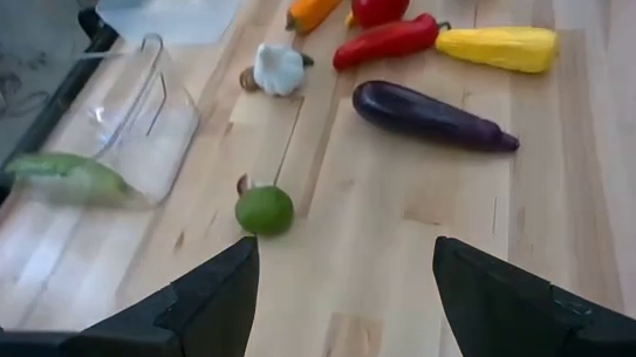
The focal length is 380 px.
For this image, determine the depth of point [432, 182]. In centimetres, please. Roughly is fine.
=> 36 centimetres
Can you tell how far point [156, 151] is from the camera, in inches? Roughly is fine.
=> 18 inches
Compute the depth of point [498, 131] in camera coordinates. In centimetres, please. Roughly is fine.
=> 35 centimetres
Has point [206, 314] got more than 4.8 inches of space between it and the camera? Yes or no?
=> no
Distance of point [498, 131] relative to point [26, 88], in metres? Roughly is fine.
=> 2.64 metres
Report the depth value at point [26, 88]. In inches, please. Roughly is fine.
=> 85 inches
